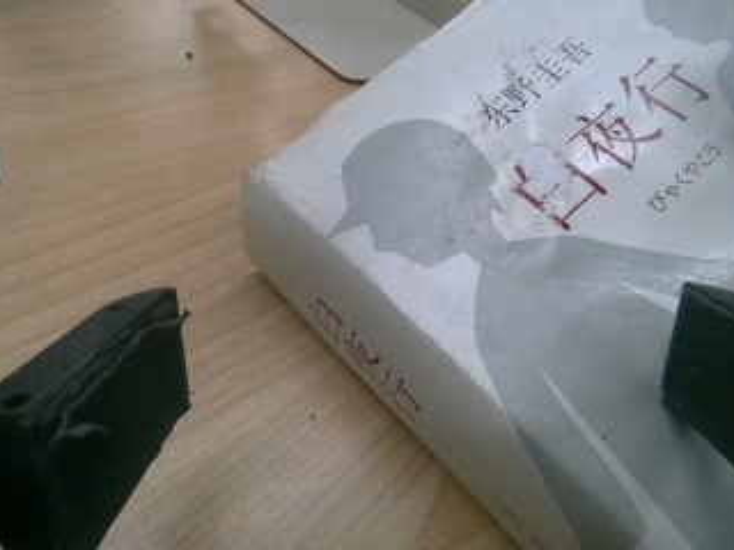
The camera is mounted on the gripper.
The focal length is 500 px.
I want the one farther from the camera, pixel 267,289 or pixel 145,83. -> pixel 145,83
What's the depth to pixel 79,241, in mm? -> 156
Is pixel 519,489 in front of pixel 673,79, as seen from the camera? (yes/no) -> yes
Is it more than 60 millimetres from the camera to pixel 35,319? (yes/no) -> yes
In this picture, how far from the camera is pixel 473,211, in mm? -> 124
